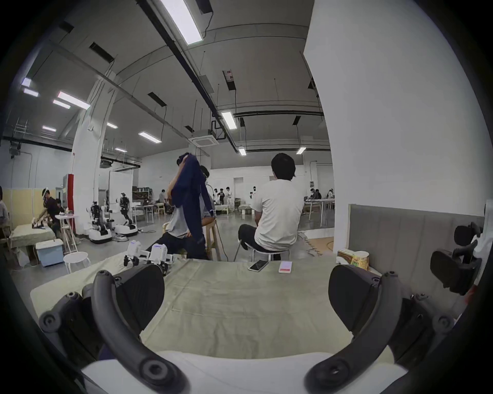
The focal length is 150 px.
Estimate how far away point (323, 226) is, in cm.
400.7
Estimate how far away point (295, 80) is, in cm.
421.4
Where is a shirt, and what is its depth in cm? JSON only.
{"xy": [280, 203], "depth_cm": 110.8}
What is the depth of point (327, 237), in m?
2.67
